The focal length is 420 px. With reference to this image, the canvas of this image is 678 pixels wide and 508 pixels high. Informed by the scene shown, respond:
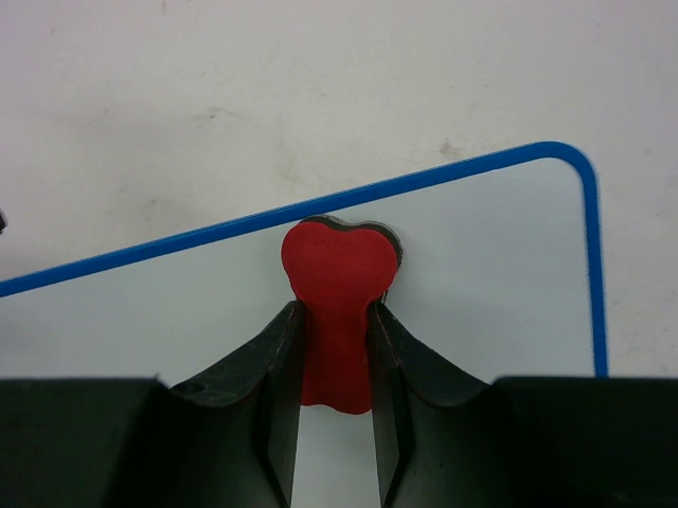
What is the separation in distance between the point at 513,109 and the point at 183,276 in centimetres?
27.8

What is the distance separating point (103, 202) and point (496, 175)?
0.995ft

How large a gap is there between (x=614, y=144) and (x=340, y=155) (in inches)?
7.93

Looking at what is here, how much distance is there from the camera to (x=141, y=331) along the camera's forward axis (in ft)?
0.53

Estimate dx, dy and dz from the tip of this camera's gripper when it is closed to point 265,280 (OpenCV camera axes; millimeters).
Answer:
(-24, -8, 8)

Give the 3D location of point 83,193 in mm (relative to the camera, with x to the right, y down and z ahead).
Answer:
(-205, -48, 334)

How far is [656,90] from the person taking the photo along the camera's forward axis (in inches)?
12.22

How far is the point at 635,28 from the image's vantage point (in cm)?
32.7

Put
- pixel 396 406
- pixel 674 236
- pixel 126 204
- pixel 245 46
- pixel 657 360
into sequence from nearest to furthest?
pixel 396 406
pixel 657 360
pixel 674 236
pixel 126 204
pixel 245 46

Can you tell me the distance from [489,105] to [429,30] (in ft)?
0.28

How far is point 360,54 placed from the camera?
1.131ft

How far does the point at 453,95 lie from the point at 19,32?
0.41 m

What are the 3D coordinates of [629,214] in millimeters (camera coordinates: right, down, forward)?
(203, -27, 286)

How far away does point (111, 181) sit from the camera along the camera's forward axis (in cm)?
33.5

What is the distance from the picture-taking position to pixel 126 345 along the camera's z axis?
0.16 m

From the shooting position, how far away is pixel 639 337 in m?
0.26

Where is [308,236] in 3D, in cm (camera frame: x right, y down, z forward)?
(-0.9, -0.5, 13.5)

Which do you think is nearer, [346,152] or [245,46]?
[346,152]

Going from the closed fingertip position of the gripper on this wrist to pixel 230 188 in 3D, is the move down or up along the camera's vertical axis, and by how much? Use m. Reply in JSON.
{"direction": "up", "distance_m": 0.068}

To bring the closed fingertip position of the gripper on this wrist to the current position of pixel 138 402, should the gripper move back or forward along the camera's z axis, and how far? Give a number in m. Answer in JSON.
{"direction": "back", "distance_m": 0.115}

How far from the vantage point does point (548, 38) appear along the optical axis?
33.2 cm

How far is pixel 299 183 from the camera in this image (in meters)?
0.32

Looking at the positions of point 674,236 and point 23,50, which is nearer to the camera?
point 674,236

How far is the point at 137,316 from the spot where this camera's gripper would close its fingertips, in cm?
7.5

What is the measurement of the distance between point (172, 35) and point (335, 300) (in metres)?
0.35

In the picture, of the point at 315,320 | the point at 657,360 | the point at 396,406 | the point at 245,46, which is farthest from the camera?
the point at 245,46

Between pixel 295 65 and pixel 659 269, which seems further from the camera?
pixel 295 65
